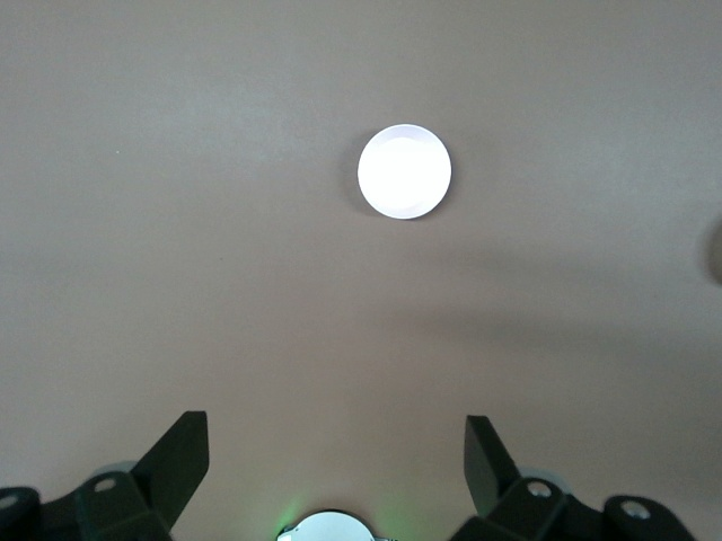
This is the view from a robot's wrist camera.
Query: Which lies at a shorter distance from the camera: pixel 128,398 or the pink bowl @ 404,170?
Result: the pink bowl @ 404,170
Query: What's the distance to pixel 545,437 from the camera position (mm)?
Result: 678 millimeters
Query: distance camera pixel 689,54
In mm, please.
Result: 563 millimeters
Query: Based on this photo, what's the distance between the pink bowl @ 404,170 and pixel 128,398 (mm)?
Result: 559 millimeters
